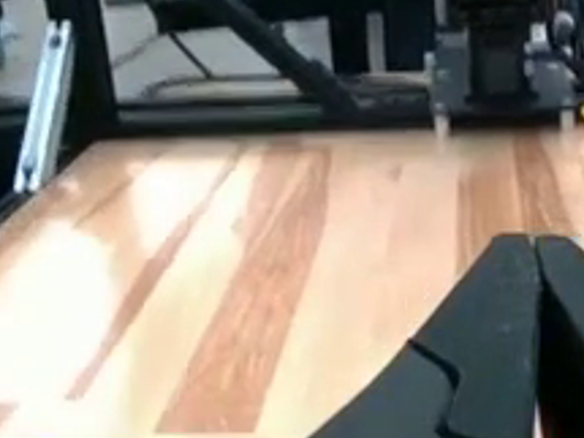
1. distance from camera to the spot at pixel (403,172) (millimeters)?
Approx. 676 mm.
2. Estimate the camera's range to the spot at pixel (289,63). (Unit: millimeters)
Approx. 761 mm.
3. What's the distance from my viewpoint to the spot at pixel (6,44) (millimeters)?
Approx. 1594 mm.
4. I want to know how far the spot at pixel (112,240) is from the camera. (Unit: millimeters)
Approx. 622 mm.
5. Find the depth of the spot at pixel (408,107). (Unit: millimeters)
Approx. 758 mm.
6. From where this photo was taken, how far away is the spot at pixel (93,333) (millimeters)?
Approx. 511 mm.
7. Tell me the distance from the camera to the spot at pixel (387,123). (Unit: millimeters)
Approx. 766 mm.
